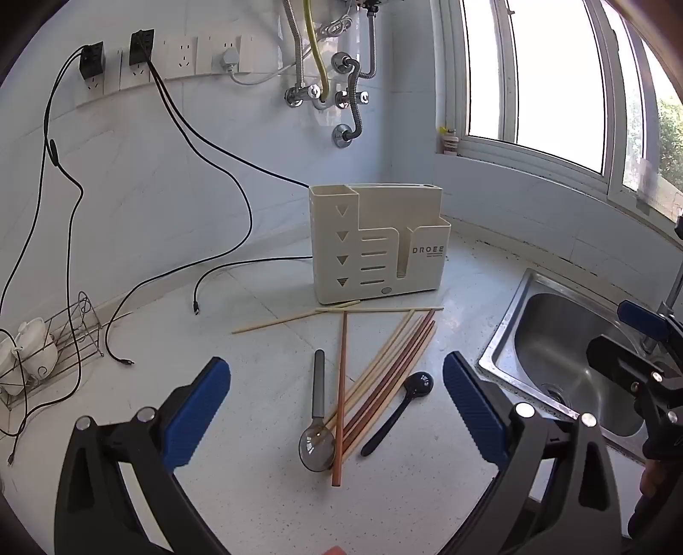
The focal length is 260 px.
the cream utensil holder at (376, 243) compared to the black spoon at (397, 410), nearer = black spoon
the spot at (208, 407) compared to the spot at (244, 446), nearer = spot at (208, 407)
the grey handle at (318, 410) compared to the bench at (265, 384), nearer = grey handle
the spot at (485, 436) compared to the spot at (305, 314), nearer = spot at (485, 436)
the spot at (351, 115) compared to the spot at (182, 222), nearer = spot at (182, 222)
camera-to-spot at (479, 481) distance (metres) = 0.167
